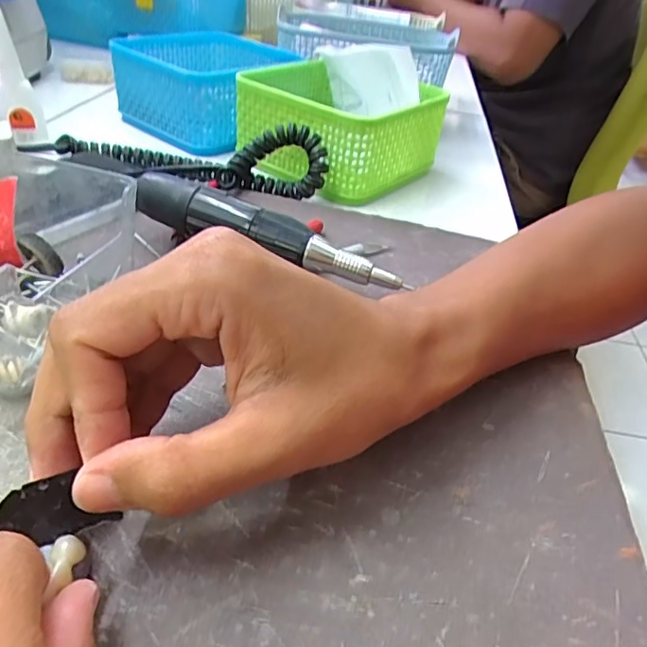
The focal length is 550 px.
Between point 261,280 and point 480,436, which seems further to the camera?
point 480,436

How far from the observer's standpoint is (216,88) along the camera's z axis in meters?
0.424

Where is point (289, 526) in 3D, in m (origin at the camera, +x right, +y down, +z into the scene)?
(-0.011, 0.069, 0.187)

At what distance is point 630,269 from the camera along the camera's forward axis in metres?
0.271

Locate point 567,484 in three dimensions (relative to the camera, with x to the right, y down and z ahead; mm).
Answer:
(95, 63, 214)

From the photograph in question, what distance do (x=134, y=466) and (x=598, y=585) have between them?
0.501 feet

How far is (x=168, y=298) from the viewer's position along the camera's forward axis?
14.8 cm

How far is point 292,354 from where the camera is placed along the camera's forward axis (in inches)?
6.21

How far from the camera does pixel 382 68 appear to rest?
422 mm

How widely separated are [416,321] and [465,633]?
99mm

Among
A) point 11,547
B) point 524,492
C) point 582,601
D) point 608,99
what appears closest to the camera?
point 11,547

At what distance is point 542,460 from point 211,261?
15.7 cm

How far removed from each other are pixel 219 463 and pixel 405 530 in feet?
0.257

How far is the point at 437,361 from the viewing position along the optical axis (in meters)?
0.195

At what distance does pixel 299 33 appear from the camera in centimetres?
47.9

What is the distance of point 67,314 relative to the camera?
148mm

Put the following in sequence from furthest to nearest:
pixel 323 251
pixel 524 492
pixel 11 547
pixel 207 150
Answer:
1. pixel 207 150
2. pixel 323 251
3. pixel 524 492
4. pixel 11 547

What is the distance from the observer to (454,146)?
1.757 ft

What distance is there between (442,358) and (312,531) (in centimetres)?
7.5

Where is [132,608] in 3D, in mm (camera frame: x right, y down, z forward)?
(-55, 83, 160)

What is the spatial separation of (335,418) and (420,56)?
417 mm

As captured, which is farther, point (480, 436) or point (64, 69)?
point (64, 69)

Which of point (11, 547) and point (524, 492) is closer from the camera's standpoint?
point (11, 547)
